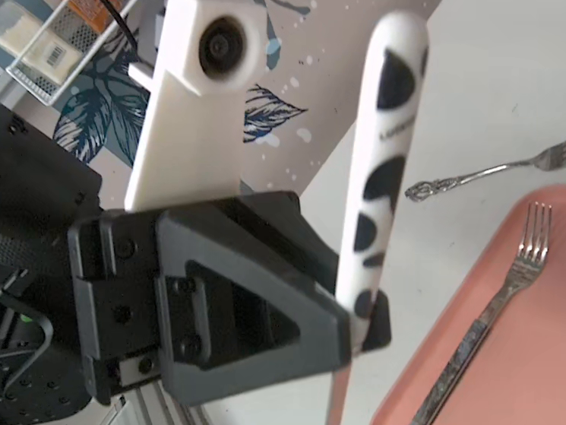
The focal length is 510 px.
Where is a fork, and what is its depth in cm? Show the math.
Location: (529, 260)
Endpoints: (435, 418), (552, 208)
Size in the image = √((552 − 435)² + (418 − 208)²) = 240 px
True size ≈ 18.9 cm
Distance = focal length × true size / size in the image = 510 × 18.9 / 240 = 40.2 cm
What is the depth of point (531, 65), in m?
0.55
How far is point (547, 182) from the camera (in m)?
0.46
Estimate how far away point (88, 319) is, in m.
0.19
